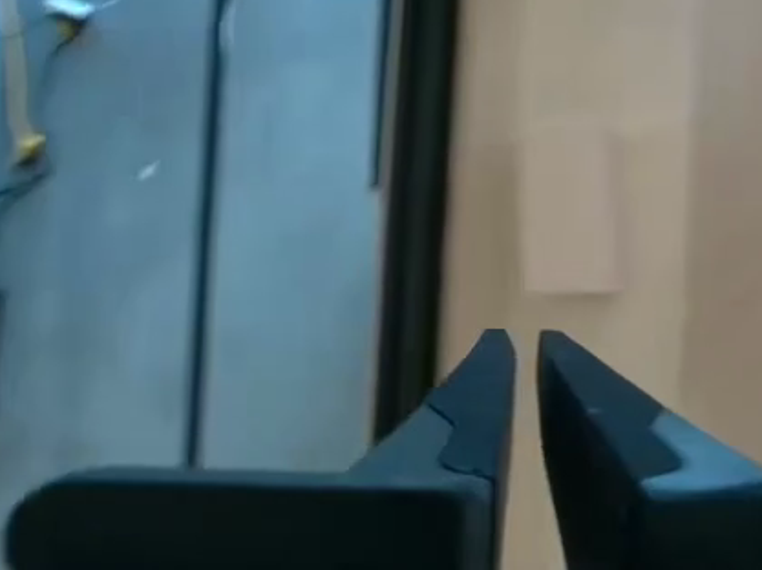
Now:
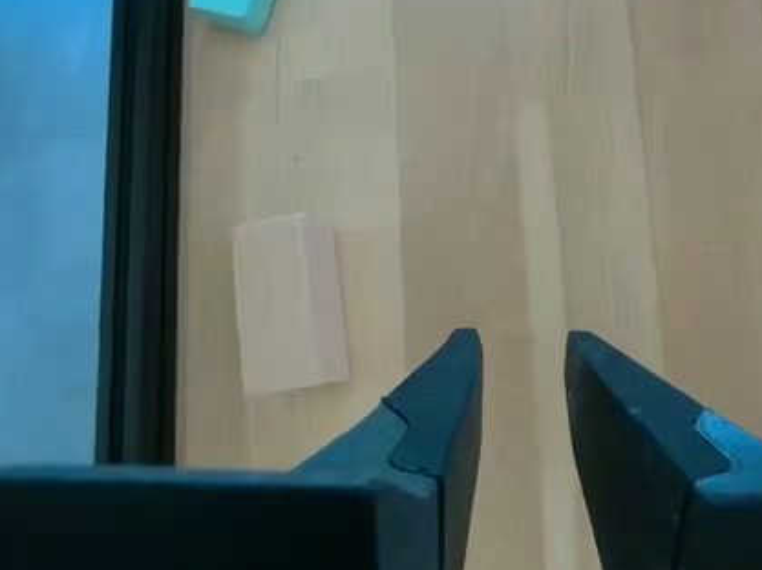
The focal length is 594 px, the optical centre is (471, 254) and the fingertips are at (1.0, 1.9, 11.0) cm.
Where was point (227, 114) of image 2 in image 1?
[506, 8]
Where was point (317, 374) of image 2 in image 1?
[596, 282]
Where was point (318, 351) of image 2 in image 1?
[597, 261]
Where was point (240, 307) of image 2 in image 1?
[525, 208]
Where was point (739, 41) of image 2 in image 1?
out of view
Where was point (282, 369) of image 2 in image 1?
[562, 273]
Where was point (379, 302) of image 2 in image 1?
[659, 213]
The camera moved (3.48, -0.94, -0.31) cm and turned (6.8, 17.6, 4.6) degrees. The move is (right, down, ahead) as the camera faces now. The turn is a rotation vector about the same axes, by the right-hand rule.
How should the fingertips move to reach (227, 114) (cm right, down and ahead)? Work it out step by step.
Same point in image 1: (506, 8)
Lens distortion: small
With the camera's turn undone = (506, 8) rotated by (-6.8, -17.6, -4.6) degrees = (305, 86)
Disparity in x = 305 - 227 = 78 px
Pixels from centre = 305 - 471 = -166 px
Depth = (focal length * move right - pixels from centre * move ahead) / disparity = (594 * 3.48 - (-166) * (-0.31)) / 78 = (2067.12 - 51.46) / 78 = 2015.66 / 78 = 25.8 cm
Right of the camera = (x - centre x) * depth / focal length = (227 - 471) * 25.8 / 594 = -10.6 cm
Down from the camera = (y - centre y) * depth / focal length = (114 - 254) * 25.8 / 594 = -6.1 cm
From the fingertips = (right, down, depth) - fingertips = (-10.6, -6.1, 25.8) - (1.0, 1.9, 11.0) = (-11.6, -8.0, 14.8) cm
Would closing now pinch that exact spot? no
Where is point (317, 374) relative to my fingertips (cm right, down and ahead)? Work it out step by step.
Same point in image 1: (596, 282)
Lens distortion: small
With the camera's turn undone = (596, 282) rotated by (-6.8, -17.6, -4.6) degrees = (417, 350)
Disparity in x = 417 - 317 = 100 px
Pixels from centre = 417 - 471 = -54 px
Depth = (focal length * move right - pixels from centre * move ahead) / disparity = (594 * 3.48 - (-54) * (-0.31)) / 100 = (2067.12 - 16.74) / 100 = 2050.38 / 100 = 20.5 cm
Right of the camera = (x - centre x) * depth / focal length = (317 - 471) * 20.5 / 594 = -5.3 cm
Down from the camera = (y - centre y) * depth / focal length = (374 - 254) * 20.5 / 594 = 4.1 cm
From the fingertips = (right, down, depth) - fingertips = (-5.3, 4.1, 20.5) - (1.0, 1.9, 11.0) = (-6.3, 2.2, 9.5) cm
Would closing now pinch that exact spot? no
